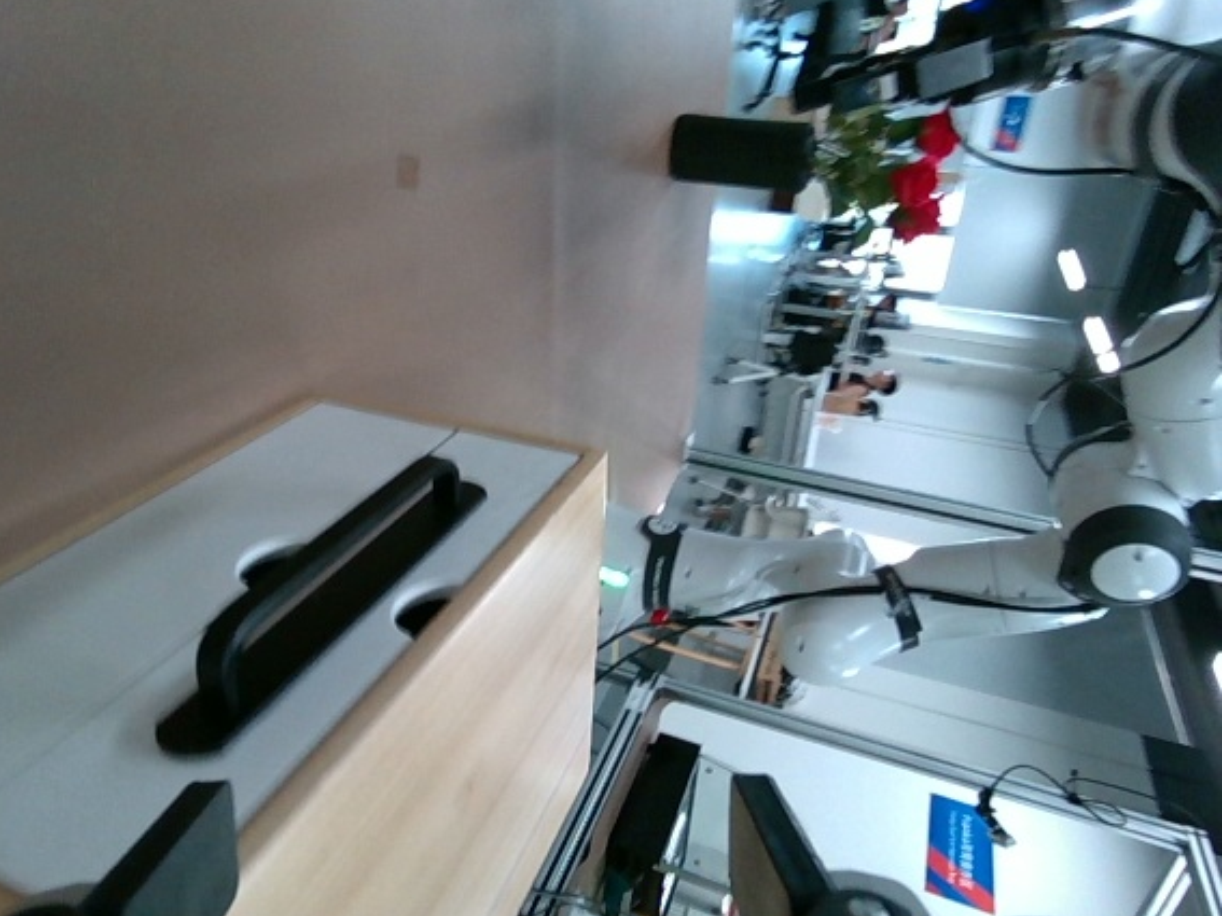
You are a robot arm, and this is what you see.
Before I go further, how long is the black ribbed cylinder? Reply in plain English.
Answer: The estimated length of the black ribbed cylinder is 20.1cm.
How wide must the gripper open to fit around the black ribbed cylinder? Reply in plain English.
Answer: A grasp on the black ribbed cylinder requires a jaw opening of about 8.8cm.
